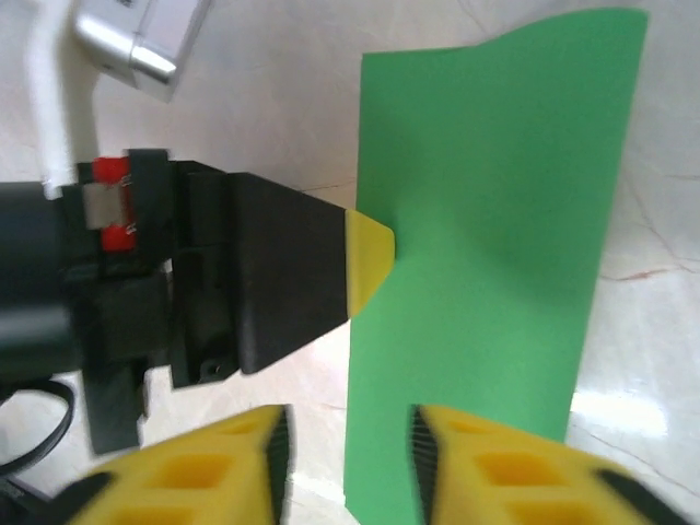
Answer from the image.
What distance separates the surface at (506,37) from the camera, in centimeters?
13.7 cm.

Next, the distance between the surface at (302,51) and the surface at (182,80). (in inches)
2.6 in.

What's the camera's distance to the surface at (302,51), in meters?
0.169 m.

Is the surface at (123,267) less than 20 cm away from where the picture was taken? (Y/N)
Y.

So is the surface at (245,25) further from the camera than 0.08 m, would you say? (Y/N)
Y.

